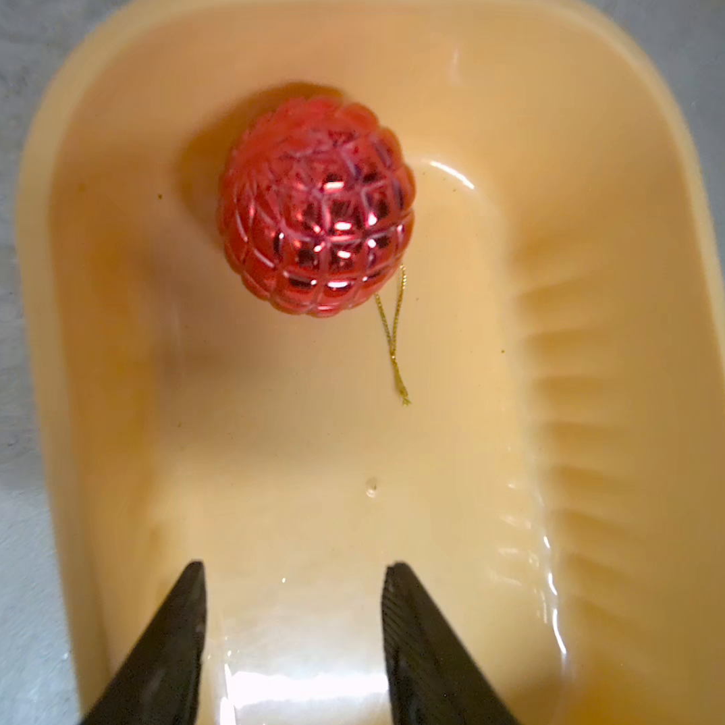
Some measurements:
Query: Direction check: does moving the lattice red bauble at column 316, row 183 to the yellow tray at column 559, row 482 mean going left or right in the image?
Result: Right
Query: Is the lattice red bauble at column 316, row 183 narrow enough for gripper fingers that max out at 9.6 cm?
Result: Yes
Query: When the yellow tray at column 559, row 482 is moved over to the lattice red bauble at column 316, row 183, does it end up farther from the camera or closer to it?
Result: Closer
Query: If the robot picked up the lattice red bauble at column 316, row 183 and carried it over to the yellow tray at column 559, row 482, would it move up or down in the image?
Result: Down
